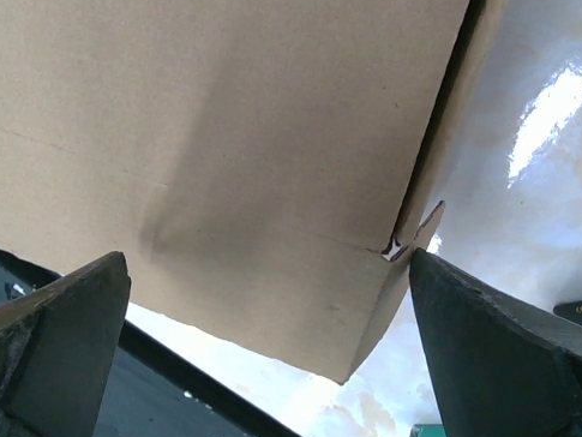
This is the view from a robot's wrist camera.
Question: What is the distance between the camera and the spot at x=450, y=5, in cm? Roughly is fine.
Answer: Approximately 9 cm

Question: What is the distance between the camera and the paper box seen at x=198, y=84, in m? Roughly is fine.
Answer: Approximately 0.11 m

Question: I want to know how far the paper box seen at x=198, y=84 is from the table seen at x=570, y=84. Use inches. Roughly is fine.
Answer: Approximately 5 in

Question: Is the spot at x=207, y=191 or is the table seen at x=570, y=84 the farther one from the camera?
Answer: The table seen at x=570, y=84

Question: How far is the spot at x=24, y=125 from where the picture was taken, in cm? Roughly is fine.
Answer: Approximately 14 cm

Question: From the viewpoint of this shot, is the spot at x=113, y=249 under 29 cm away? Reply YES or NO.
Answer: YES

